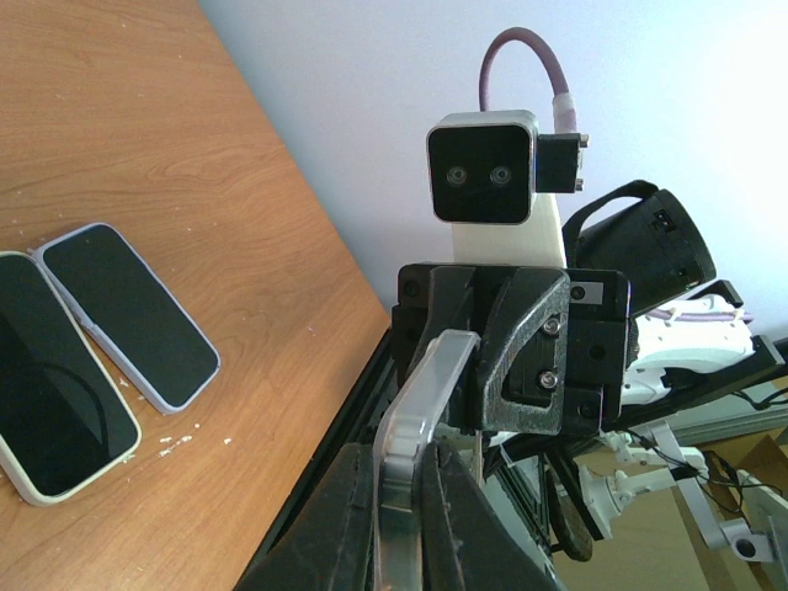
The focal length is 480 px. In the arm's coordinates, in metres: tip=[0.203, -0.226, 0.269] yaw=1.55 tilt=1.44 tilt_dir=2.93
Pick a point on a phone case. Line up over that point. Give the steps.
Phone case: pixel (107, 345)
Spot straight below the gripper: (396, 473)
Gap right in the image ≈ 0.005 m (measured parallel to the ground, though from here the point appears left of the landing spot)
Gap up in the image ≈ 0.190 m
Image right, in the arm's axes = (cos(yaw), sin(yaw)) = (cos(1.55), sin(1.55)) = (0.021, 1.000)
Image up, in the arm's axes = (-sin(yaw), cos(yaw)) = (-1.000, 0.021)
Move = gap right · image right + gap up · image up = 0.005 · (0.021, 1.000) + 0.190 · (-1.000, 0.021) = (-0.190, 0.009) m
Target = tip + move = (0.203, -0.226) + (-0.190, 0.009) = (0.013, -0.217) m
Length of the move = √((-0.190)² + 0.009²) = 0.190 m
Lined up before moving (within 0.02 m)? 0.190 ≥ 0.02, so no
